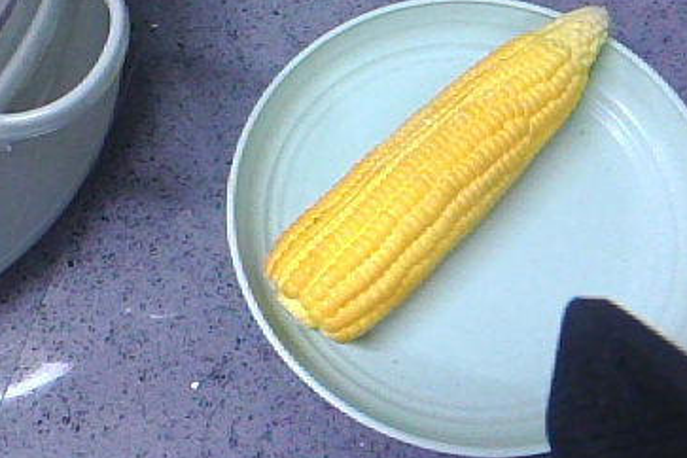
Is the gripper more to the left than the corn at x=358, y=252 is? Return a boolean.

True

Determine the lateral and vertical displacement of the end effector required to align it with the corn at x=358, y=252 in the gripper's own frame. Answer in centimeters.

Right by 3.6 cm; down by 9.7 cm.

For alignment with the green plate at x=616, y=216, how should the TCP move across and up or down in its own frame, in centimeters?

Right by 14.5 cm; down by 10.1 cm.

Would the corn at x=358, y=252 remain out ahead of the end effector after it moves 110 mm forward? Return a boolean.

True

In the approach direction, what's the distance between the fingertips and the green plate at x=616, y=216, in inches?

9.7 in.

